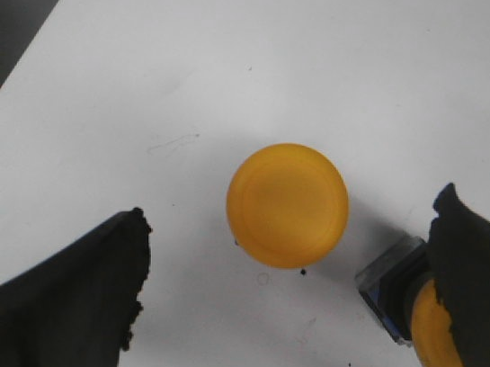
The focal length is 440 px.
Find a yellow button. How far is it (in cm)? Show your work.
Pixel: (286, 192)
Edges: (287, 144), (287, 267)
Size in pixels = 267 − 144 = 123 px
Real size ≈ 3.8 cm
Depth = focal length × real size ÷ size in pixels = 440 × 3.8 ÷ 123 = 13.6 cm
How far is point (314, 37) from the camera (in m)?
0.224
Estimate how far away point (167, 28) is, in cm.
21.8
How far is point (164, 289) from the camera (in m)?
0.202
